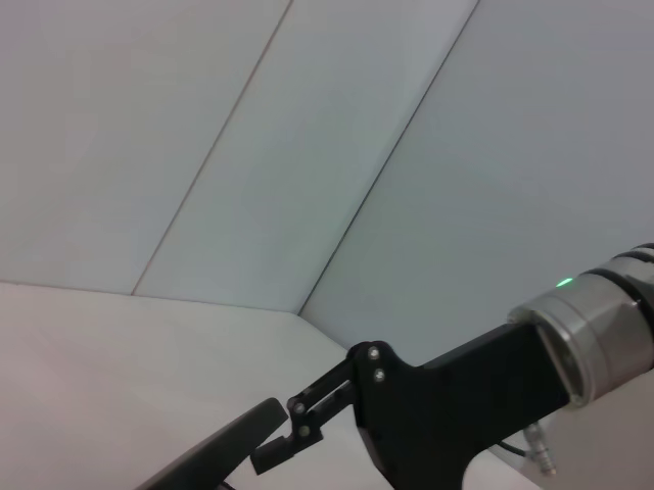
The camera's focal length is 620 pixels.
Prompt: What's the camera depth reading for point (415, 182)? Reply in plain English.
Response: 943 mm from the camera.

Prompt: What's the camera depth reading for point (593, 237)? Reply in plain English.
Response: 838 mm from the camera.

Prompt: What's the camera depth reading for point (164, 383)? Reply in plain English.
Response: 510 mm from the camera.

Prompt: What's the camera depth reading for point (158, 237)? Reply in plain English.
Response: 636 mm from the camera.

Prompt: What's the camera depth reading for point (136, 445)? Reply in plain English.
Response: 406 mm from the camera.

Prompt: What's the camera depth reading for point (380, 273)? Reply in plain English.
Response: 953 mm from the camera.

